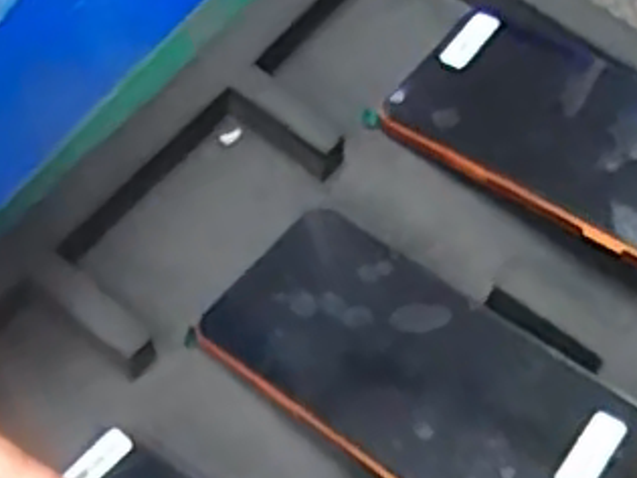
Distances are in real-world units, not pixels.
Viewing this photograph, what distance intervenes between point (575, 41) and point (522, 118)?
42 millimetres

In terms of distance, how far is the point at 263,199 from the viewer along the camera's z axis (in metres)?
0.47

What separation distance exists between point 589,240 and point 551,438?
91 mm

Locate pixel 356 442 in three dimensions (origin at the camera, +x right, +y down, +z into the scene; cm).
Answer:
(1.3, 7.1, 39.9)

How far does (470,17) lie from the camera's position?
19.82 inches

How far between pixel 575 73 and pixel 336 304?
14.3cm

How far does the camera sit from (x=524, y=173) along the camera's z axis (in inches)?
18.11

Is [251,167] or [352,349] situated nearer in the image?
[352,349]

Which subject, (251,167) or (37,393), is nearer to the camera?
(37,393)

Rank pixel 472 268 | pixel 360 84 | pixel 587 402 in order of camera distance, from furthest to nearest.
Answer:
pixel 360 84 > pixel 472 268 > pixel 587 402

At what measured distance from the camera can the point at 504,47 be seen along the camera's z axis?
49.2 centimetres

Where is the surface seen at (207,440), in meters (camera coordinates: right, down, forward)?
(-0.041, 0.074, 0.419)

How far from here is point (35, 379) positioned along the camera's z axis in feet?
1.42

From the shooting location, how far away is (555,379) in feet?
1.34

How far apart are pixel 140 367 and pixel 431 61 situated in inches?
7.20

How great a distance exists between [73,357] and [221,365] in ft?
0.19

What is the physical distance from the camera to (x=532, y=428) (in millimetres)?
397

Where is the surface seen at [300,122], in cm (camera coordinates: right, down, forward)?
(-0.8, -4.6, 46.3)

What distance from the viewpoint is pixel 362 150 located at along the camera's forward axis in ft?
1.58

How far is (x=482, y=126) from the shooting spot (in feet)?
1.55

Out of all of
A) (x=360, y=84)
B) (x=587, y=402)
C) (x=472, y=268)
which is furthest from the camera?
(x=360, y=84)

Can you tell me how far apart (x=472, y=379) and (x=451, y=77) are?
0.14m

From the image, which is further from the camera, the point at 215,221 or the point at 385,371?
the point at 215,221
